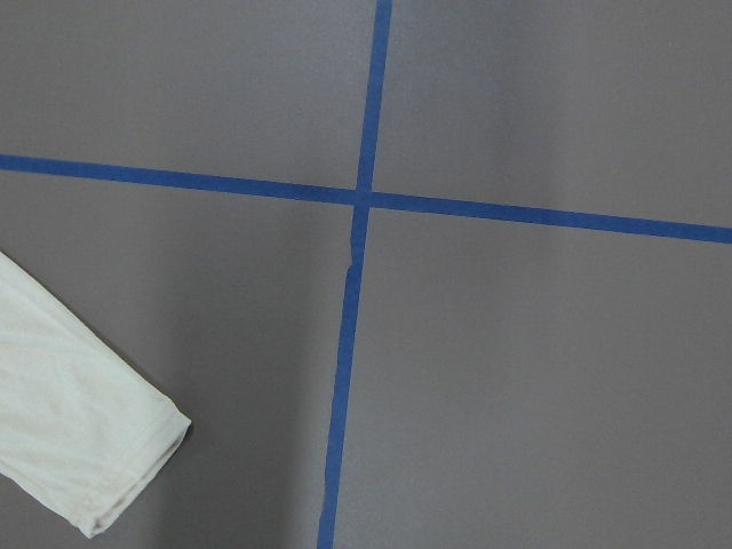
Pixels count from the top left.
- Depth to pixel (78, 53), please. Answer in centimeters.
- 34.7 cm
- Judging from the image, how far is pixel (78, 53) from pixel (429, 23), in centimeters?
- 23.2 cm
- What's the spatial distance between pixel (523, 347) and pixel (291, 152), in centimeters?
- 19.5 cm
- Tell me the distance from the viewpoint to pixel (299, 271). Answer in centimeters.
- 34.2 cm
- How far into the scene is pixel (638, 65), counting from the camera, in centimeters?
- 34.2 cm
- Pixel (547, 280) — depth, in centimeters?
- 34.0 cm
